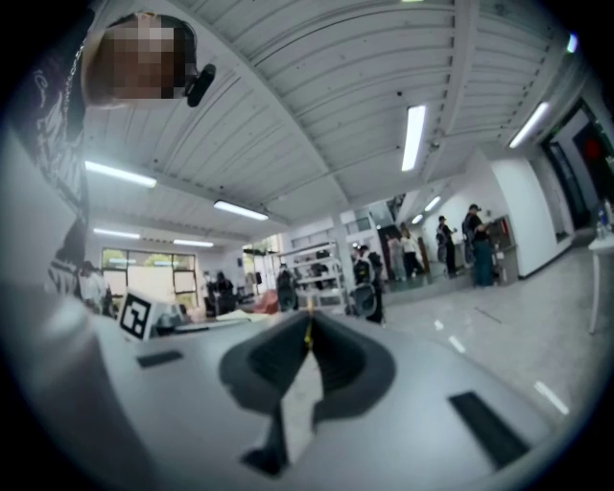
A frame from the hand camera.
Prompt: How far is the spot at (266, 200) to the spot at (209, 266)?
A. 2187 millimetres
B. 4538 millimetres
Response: B

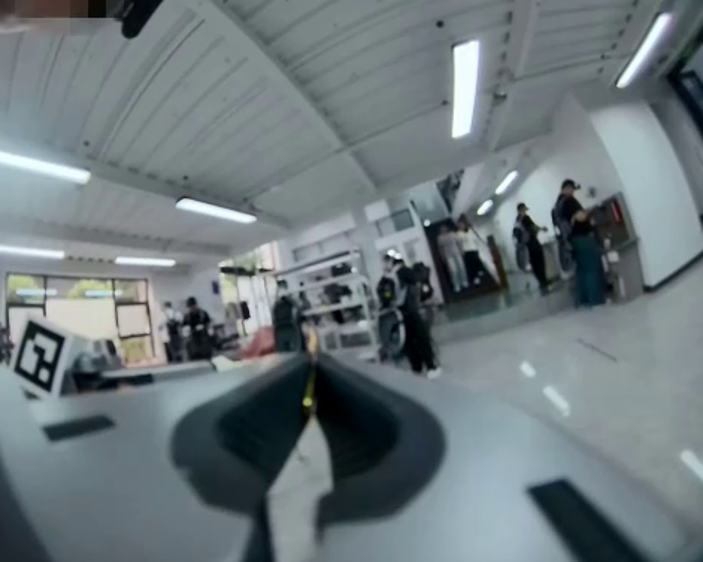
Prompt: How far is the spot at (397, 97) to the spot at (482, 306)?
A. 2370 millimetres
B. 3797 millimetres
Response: B

